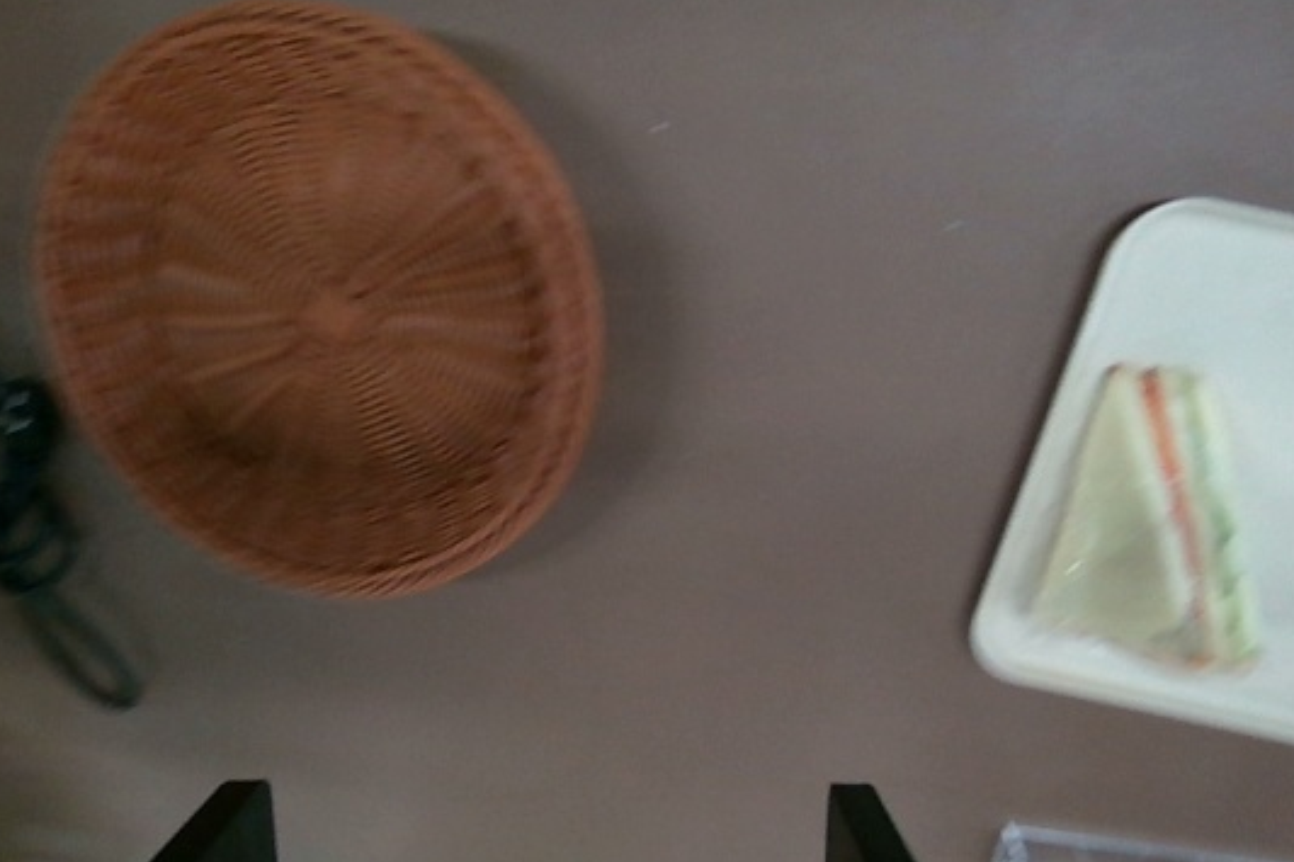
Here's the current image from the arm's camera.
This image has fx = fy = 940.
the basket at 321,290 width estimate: 284 mm
